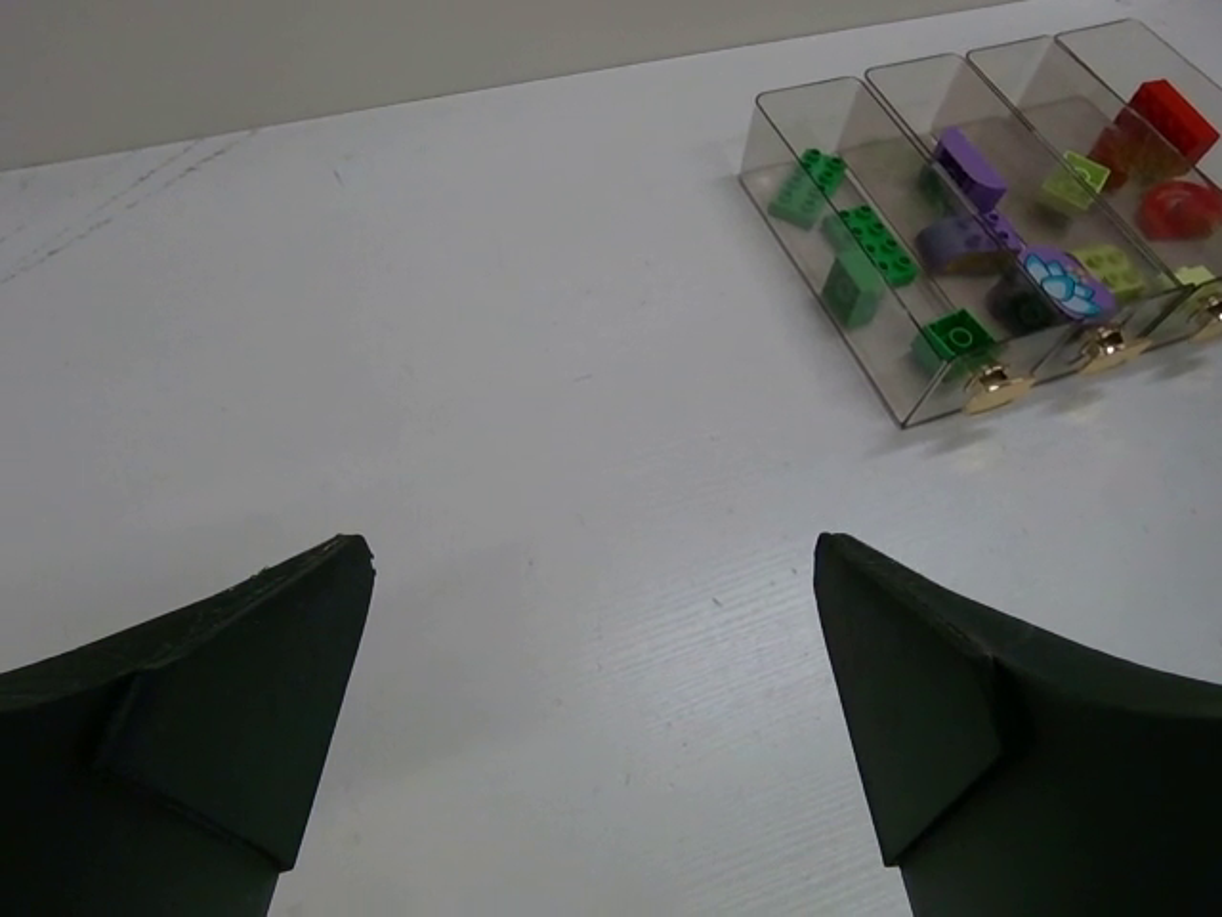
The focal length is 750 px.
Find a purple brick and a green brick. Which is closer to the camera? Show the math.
Purple brick: pixel (969, 170), depth ≈ 46.6 cm
Green brick: pixel (854, 285), depth ≈ 40.9 cm
Comparison: 40.9 < 46.6
Closer to the camera: green brick
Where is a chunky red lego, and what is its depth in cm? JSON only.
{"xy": [1159, 104], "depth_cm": 52.3}
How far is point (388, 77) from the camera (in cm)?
50.7
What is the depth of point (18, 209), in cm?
46.3
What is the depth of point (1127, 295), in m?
0.443
